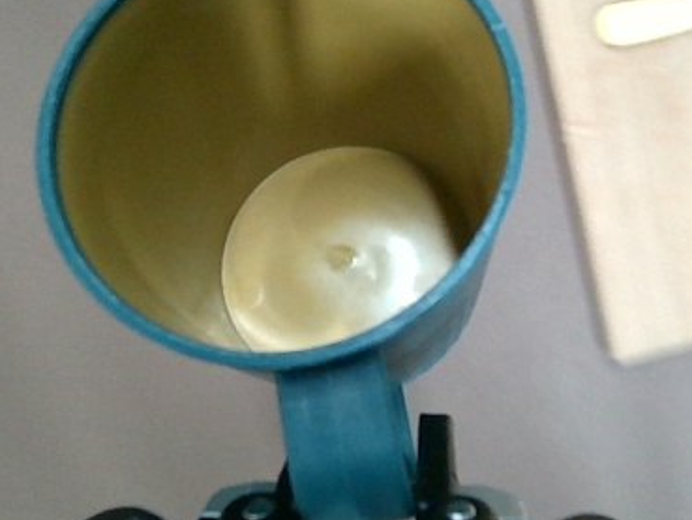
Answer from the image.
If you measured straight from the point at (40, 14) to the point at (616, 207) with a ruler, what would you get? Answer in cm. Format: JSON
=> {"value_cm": 35.3}
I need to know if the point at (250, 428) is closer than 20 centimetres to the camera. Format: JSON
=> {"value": false}
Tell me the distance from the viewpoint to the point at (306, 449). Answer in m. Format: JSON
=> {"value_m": 0.125}
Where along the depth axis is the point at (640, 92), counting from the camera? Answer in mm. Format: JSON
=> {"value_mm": 404}
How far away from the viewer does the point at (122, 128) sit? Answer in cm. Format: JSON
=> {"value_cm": 15.5}
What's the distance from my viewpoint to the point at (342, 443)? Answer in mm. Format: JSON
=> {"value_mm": 124}
